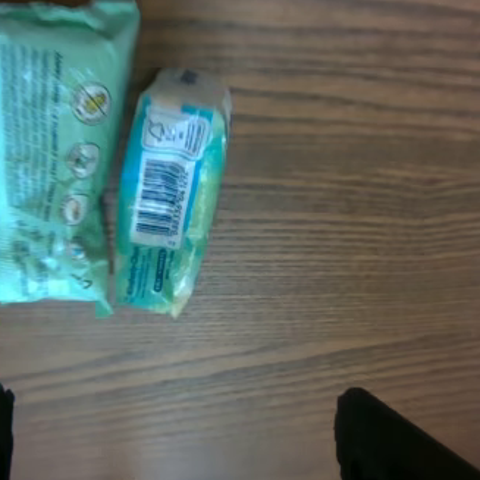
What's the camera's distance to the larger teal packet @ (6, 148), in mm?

about 155 mm

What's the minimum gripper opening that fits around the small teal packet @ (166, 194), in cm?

about 3.0 cm

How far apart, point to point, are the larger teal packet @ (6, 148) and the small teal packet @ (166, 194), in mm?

about 56 mm

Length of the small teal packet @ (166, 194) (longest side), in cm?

about 7.9 cm

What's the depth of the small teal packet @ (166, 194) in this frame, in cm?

about 14.4 cm

